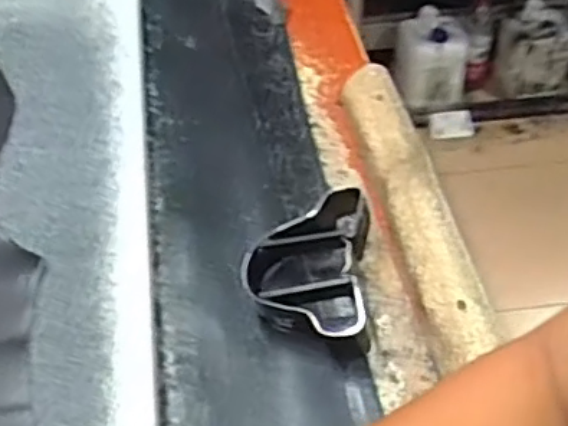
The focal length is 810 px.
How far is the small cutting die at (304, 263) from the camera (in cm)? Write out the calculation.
Endpoints: (332, 189), (332, 340)
Actual size ≈ 11.1 cm
Size in pixels = 340 - 189 = 151 px
Depth = focal length × actual size / size in pixels = 810 × 11.1 / 151 = 59.5 cm
